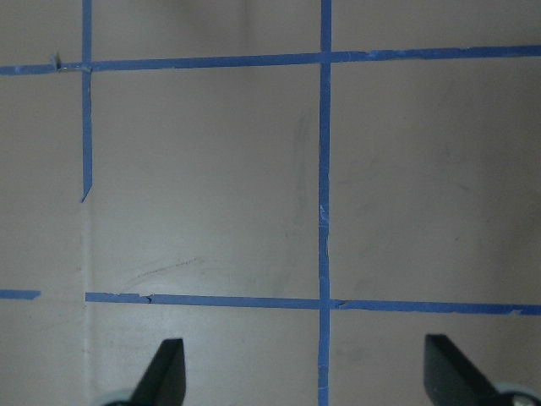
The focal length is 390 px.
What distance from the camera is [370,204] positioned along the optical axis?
1.244 ft

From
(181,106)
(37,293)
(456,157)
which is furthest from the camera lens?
(37,293)

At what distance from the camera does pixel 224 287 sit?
399 mm

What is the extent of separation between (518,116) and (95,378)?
1.632 feet

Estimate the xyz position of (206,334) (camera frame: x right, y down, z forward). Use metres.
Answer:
(-0.067, 0.135, 0.404)

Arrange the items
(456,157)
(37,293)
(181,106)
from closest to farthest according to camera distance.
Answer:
1. (456,157)
2. (181,106)
3. (37,293)

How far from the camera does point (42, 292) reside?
42.1 centimetres

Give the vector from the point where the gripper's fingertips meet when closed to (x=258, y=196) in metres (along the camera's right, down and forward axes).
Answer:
(-0.026, -0.064, 0.231)

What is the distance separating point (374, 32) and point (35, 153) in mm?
367

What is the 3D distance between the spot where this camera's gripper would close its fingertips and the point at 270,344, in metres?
0.25

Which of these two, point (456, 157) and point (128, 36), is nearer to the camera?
point (456, 157)

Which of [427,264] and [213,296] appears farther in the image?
[213,296]

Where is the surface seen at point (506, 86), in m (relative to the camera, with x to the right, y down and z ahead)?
(0.216, -0.107, 0.360)

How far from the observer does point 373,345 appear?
1.263ft

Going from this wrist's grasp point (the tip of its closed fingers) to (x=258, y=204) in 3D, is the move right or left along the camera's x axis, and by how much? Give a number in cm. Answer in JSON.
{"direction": "left", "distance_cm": 2.6}

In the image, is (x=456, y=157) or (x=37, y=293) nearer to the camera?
(x=456, y=157)

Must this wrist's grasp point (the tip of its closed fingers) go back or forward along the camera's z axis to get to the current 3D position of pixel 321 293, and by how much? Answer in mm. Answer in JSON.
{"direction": "forward", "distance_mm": 228}

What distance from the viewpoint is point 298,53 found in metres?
0.38

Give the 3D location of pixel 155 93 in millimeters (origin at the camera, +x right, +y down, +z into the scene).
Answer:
(-117, -111, 397)

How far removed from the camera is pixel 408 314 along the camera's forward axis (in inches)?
14.96

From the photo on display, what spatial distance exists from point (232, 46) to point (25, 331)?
37.4 centimetres

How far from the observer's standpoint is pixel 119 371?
416mm

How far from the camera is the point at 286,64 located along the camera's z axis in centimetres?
38.2

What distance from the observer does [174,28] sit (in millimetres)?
392

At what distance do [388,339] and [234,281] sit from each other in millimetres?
161

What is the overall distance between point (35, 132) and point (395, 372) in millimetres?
441

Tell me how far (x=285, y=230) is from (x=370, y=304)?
110mm
